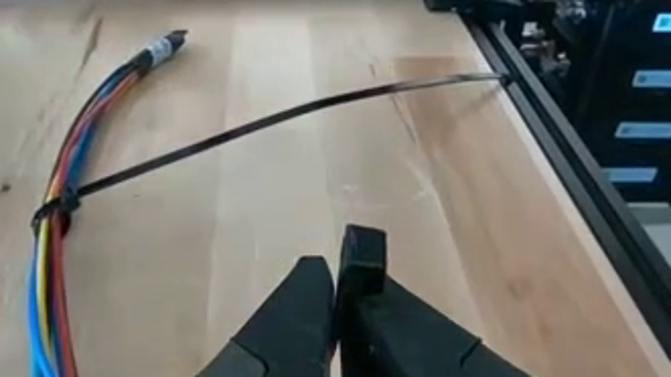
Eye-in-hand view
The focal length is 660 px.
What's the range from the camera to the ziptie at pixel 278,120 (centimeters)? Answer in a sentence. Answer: The camera is separated from the ziptie at pixel 278,120 by 30.7 centimetres.
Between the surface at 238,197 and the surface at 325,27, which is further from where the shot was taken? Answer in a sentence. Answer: Seen from the camera, of the surface at 325,27 and the surface at 238,197 the further one is the surface at 325,27.
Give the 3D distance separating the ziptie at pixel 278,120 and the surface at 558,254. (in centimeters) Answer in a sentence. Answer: The distance separating the ziptie at pixel 278,120 and the surface at 558,254 is roughly 13.5 centimetres.
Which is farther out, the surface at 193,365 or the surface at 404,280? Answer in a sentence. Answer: In this photo, of the surface at 193,365 and the surface at 404,280, the more distant one is the surface at 404,280.
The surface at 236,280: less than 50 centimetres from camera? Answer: Yes.
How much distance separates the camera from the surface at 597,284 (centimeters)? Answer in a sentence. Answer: The camera sees the surface at 597,284 at a depth of 23.3 centimetres.
